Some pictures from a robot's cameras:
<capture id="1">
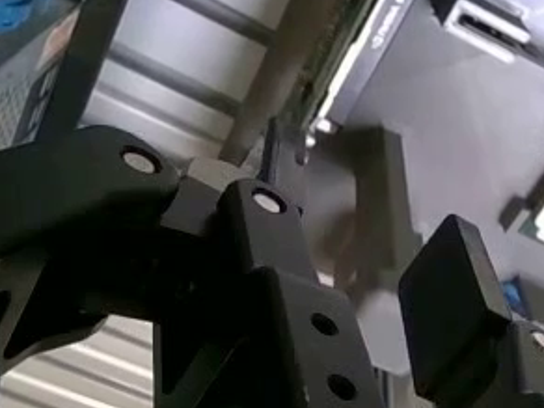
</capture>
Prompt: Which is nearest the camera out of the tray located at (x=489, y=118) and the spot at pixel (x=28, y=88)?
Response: the spot at pixel (x=28, y=88)

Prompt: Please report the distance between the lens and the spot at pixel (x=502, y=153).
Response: 34.9 centimeters

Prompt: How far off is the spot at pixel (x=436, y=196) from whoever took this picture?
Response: 36.3 centimeters

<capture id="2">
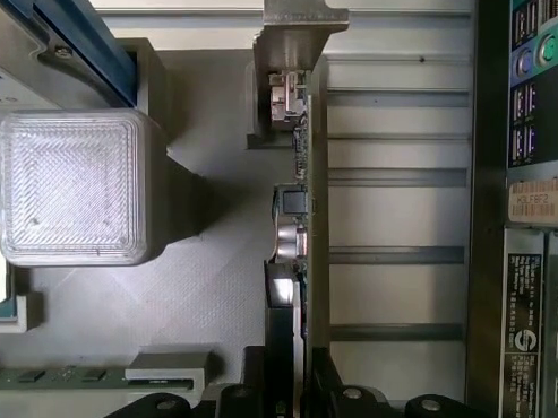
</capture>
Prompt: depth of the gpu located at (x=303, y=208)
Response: 15.5 centimeters

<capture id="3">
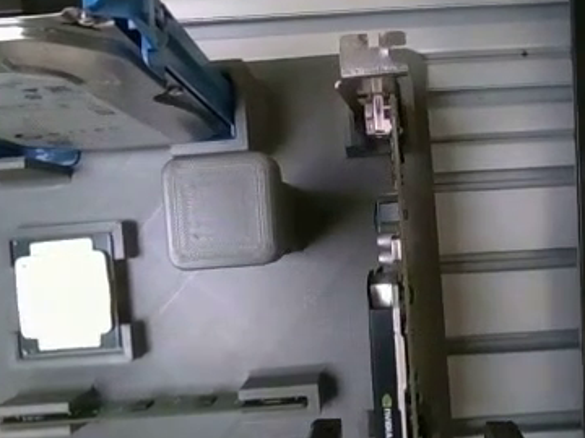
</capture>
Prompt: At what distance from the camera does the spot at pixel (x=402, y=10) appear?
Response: 30.4 centimeters

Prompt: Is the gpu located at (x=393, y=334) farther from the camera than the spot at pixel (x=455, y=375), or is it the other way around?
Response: the spot at pixel (x=455, y=375)

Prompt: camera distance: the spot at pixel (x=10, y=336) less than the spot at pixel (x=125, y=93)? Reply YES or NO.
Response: NO

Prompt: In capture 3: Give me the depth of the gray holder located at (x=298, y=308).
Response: 30.1 centimeters

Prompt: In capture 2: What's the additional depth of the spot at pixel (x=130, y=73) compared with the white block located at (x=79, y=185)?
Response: 9.8 centimeters

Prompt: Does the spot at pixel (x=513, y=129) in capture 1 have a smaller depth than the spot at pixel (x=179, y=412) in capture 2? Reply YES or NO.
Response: NO

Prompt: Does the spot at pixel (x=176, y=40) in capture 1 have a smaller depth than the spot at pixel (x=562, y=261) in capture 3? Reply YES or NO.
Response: NO

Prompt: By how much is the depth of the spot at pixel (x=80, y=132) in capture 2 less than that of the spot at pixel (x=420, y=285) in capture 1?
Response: 7.2 centimeters

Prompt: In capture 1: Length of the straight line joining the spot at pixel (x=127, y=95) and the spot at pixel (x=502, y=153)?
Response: 18.1 centimeters

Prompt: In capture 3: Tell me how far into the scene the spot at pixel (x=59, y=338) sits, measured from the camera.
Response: 30.1 centimeters

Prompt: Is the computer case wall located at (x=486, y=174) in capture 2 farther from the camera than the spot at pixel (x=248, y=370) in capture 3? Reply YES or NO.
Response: NO

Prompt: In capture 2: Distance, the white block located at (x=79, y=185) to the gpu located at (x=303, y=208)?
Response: 9.0 centimeters

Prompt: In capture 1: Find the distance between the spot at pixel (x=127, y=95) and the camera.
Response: 35.9 centimeters

